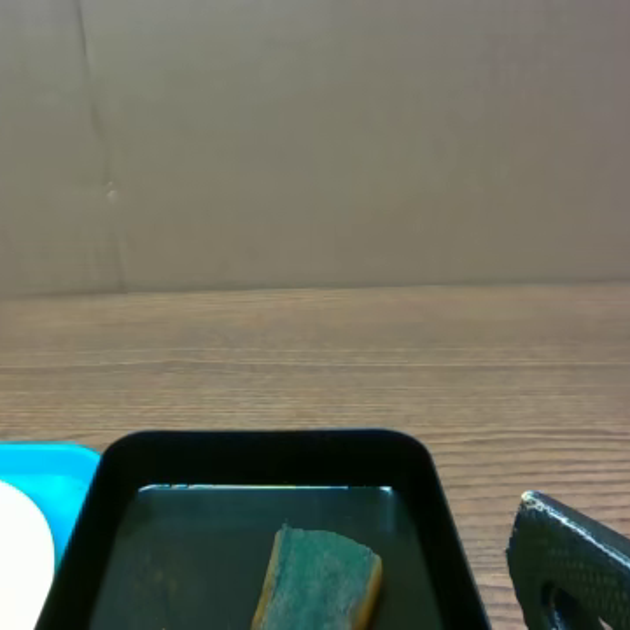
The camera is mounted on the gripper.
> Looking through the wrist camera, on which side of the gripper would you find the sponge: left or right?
right
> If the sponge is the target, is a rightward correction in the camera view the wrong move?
no
